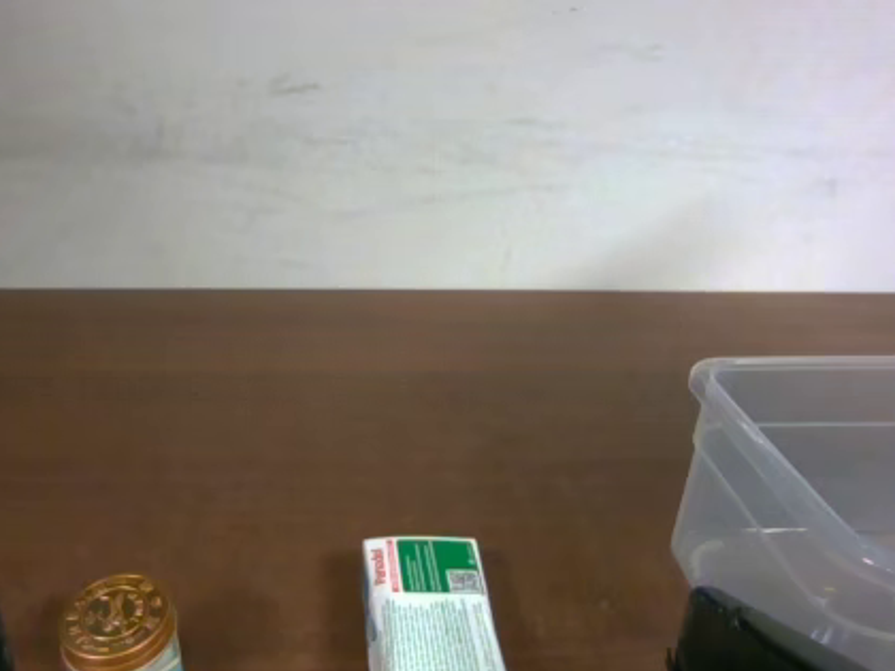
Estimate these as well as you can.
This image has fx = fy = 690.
Which way should the gripper move sideways to get away from the jar, left or right?
Answer: right
Which horizontal direction does the jar take toward the container at column 885, row 482 in this image, right or left?
Answer: right
